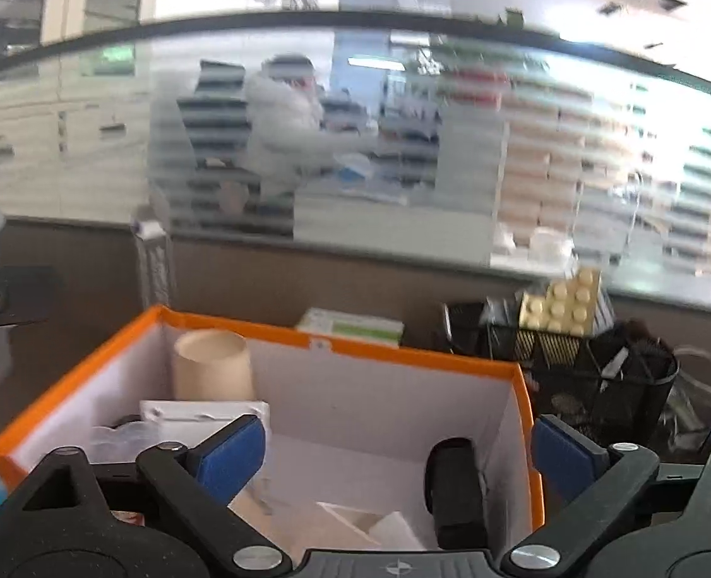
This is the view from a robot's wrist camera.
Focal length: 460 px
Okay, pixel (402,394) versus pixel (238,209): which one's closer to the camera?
pixel (402,394)
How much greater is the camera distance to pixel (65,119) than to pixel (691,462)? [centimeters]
around 10.2 centimetres
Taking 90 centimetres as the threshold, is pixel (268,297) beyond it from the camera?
nope
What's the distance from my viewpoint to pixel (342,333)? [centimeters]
around 41.3 centimetres
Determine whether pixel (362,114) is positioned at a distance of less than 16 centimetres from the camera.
nope
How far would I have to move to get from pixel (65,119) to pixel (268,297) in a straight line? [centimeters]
around 32.1 centimetres
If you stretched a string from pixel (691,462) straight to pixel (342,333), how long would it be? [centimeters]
around 35.6 centimetres
